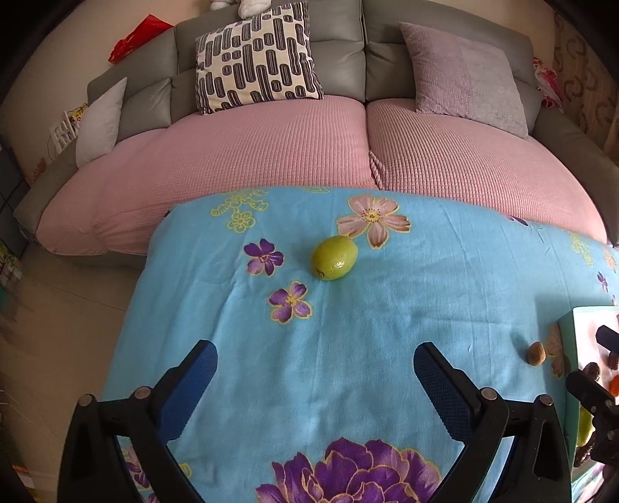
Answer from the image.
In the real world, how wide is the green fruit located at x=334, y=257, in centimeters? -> 5.0 centimetres.
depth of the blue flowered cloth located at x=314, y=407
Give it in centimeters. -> 17.3 centimetres.
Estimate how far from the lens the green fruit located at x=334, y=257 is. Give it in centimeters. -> 22.2 centimetres.
